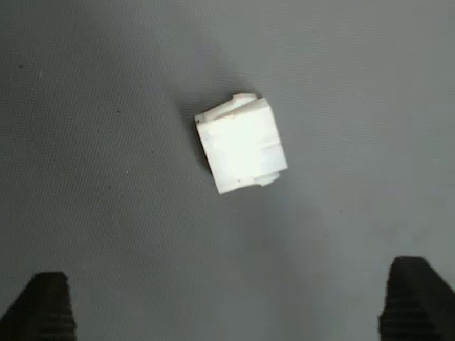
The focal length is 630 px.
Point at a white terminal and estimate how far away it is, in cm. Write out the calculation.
Pixel: (238, 131)
Opposite edges: (228, 102), (255, 184)
Size in the image = √((255 - 228)² + (184 - 102)²) = 86 px
True size ≈ 2.6 cm
Depth = focal length × true size / size in the image = 630 × 2.6 / 86 = 19.0 cm
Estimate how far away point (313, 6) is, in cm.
18.8
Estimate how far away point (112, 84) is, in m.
0.188
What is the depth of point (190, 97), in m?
0.192
